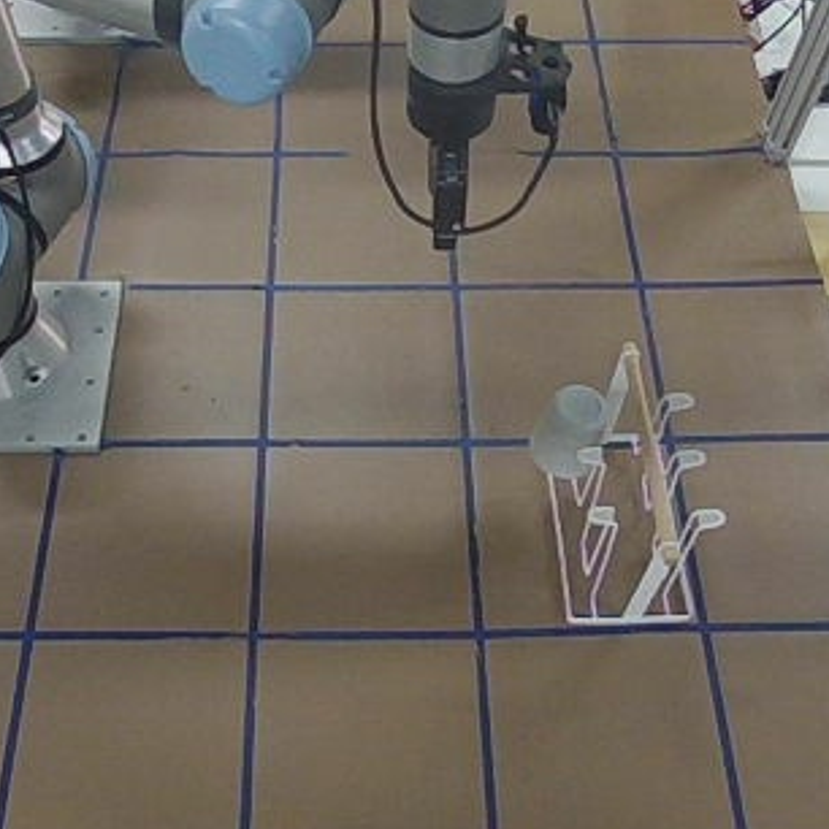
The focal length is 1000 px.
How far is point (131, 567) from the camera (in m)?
1.102
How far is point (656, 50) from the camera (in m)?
1.521
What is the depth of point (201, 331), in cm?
126.1
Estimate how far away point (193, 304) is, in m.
1.285
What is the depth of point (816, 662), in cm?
103.8
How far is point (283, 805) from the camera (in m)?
0.974
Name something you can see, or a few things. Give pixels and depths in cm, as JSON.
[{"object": "white wire cup rack", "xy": [624, 535], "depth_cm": 111.3}]
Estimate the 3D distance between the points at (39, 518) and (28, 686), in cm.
20.0
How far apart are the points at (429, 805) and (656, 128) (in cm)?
101.8
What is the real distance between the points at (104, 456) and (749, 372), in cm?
78.6
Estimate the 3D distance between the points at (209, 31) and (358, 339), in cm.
63.1
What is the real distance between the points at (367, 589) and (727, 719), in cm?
39.2
